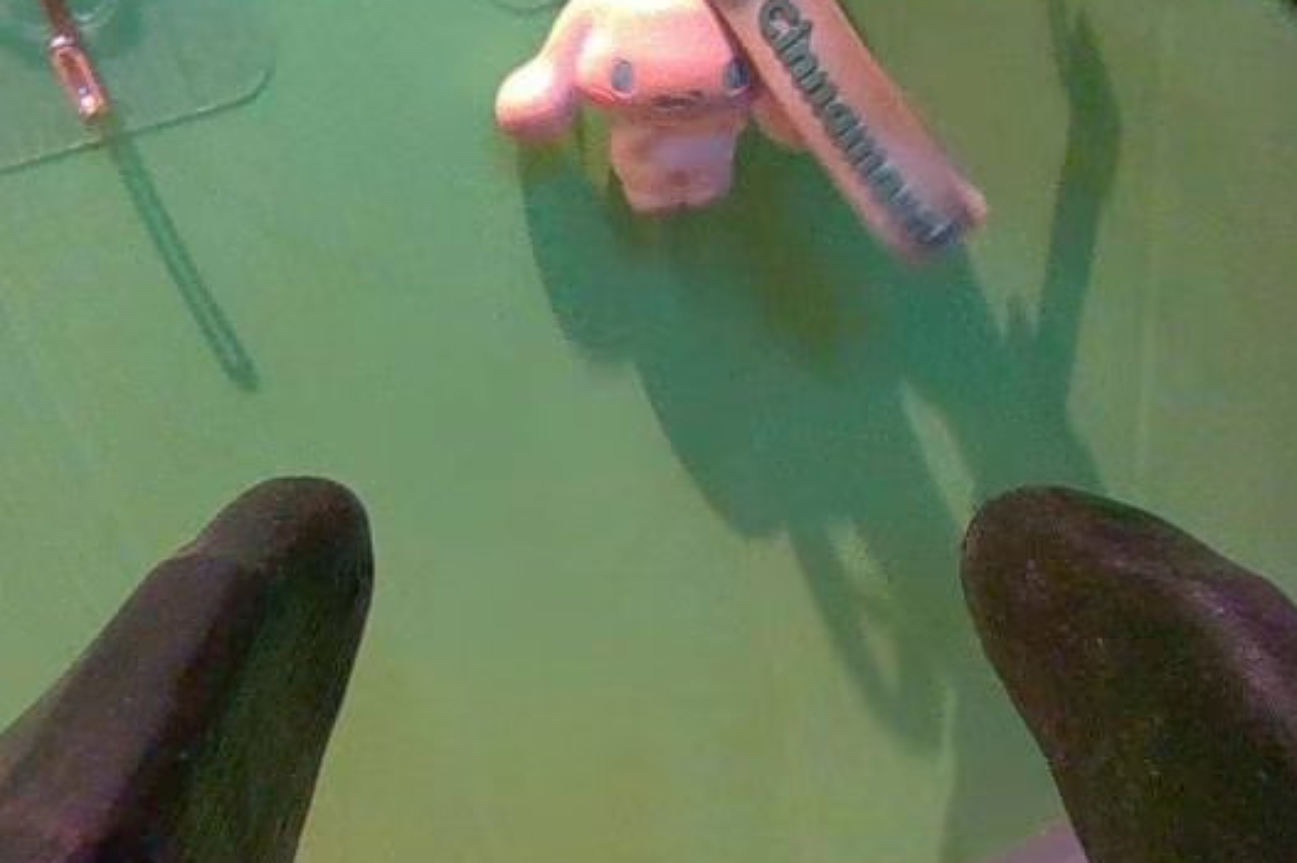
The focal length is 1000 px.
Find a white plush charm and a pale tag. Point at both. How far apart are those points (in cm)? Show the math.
White plush charm: pixel (637, 48), depth ≈ 15.7 cm
Pale tag: pixel (851, 114), depth ≈ 15.0 cm
Offset in the image plane ≈ 3.5 cm
Depth offset = 15.7 - 15.0 = 0.7 cm
Total distance = sqrt(offset in the image plane^2 + depth offset^2) = sqrt(3.5^2 + 0.7^2) = 3.6 cm
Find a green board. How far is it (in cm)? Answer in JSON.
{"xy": [676, 726], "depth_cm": 25.6}
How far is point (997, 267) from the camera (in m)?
0.232
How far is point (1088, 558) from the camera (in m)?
0.082
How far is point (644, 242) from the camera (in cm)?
19.7
